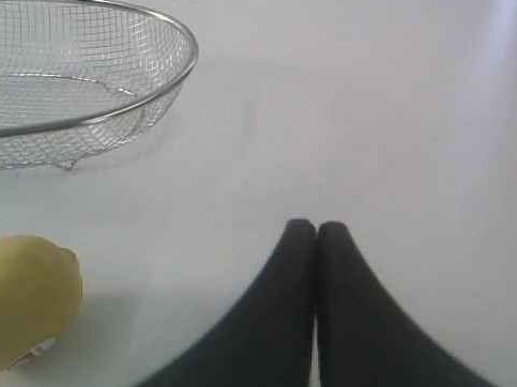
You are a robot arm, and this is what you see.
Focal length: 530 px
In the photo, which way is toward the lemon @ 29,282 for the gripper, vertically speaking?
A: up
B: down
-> B: down
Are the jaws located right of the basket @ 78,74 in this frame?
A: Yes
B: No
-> A: Yes
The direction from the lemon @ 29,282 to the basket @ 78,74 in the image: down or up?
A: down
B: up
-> B: up
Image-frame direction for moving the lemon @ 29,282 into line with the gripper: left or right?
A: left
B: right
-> B: right
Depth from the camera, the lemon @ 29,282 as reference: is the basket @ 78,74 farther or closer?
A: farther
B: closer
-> A: farther
